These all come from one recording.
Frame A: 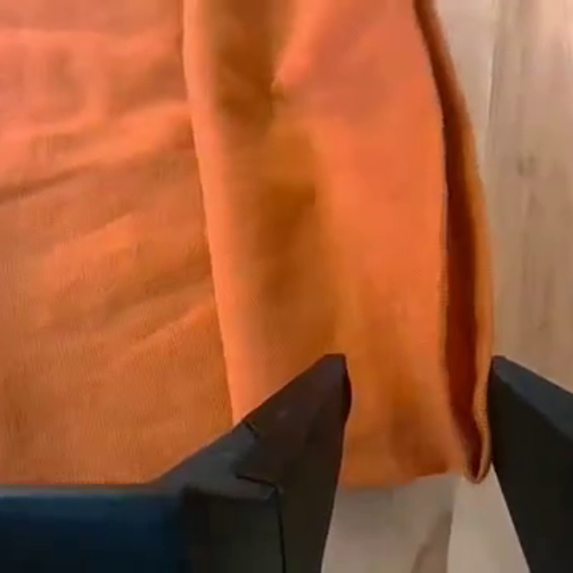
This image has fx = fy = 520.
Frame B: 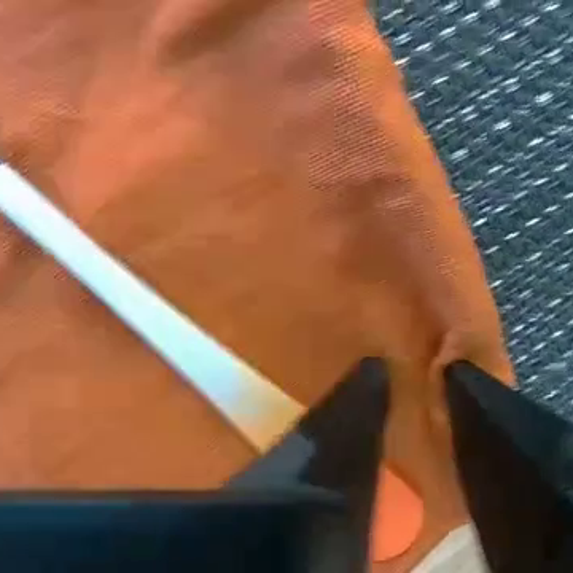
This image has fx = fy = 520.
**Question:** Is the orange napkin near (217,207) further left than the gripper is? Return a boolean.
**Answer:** true

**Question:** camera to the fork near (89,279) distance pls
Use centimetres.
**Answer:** 10 cm

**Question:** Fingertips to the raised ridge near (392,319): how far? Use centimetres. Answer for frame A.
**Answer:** 3 cm

